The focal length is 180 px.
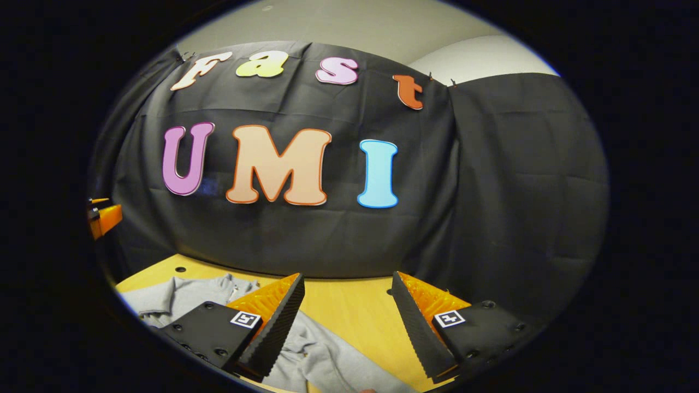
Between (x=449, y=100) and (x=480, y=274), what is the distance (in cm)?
115.8

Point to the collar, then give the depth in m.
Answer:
[230,284], 0.458 m

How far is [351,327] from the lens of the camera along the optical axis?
1.190ft

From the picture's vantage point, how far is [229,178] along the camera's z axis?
0.539 metres

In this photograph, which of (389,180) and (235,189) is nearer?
(235,189)

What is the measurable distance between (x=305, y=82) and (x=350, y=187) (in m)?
0.586

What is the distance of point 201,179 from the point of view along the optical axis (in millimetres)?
495

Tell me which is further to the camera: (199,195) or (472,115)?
(472,115)

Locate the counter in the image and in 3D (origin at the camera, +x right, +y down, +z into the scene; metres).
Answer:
(349, 305), at (-0.001, 0.383, 0.476)

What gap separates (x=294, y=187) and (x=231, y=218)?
11.51 inches

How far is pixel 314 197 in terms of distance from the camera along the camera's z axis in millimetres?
643

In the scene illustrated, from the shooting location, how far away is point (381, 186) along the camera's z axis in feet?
2.333

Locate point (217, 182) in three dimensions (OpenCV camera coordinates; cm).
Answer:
(-50.7, -8.2, 52.4)

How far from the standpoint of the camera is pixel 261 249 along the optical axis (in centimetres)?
60.5

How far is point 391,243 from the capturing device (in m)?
0.703

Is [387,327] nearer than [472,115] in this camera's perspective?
Yes

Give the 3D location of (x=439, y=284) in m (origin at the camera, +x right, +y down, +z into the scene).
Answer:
(0.469, 0.495, 0.733)

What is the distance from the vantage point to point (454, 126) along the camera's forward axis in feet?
2.649

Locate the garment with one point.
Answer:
[322, 365]

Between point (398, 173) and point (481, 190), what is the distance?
16.82 inches
